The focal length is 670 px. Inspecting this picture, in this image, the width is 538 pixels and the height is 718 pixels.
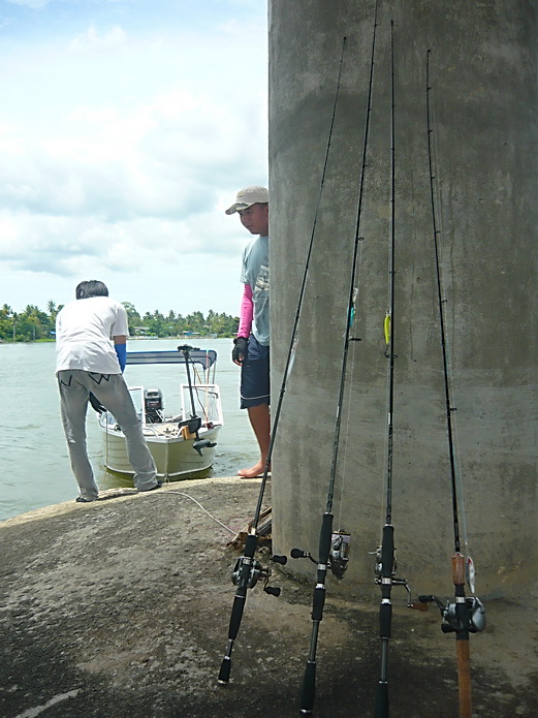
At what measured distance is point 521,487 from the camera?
3045 millimetres

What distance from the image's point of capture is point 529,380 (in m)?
3.06

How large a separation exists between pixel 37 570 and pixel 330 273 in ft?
7.41

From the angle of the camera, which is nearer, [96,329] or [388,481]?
[388,481]

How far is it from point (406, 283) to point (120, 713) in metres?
2.03

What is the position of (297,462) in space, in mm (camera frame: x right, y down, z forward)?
(142, 509, 3303)

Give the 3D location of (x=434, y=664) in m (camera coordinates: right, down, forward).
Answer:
(0.62, 1.15, 2.52)

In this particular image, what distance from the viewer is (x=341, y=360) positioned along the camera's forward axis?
3.12 metres

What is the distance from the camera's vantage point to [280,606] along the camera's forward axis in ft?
10.0

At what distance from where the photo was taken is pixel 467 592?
9.67 ft

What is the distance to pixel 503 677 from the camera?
95.3 inches

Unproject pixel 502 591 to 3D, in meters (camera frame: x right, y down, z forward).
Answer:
(1.05, 1.05, 3.03)

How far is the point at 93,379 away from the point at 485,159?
3924 mm

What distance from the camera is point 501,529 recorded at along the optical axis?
3016 mm

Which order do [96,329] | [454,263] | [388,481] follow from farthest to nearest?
[96,329] → [454,263] → [388,481]

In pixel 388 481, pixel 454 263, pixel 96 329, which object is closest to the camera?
pixel 388 481

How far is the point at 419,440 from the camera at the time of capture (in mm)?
2973

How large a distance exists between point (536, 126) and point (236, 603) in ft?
8.12

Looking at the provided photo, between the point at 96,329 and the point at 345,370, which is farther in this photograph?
the point at 96,329

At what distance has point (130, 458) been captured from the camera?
602 cm

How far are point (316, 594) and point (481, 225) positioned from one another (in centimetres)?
173

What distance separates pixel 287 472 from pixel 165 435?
9382 mm

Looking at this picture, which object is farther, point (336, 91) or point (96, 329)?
point (96, 329)
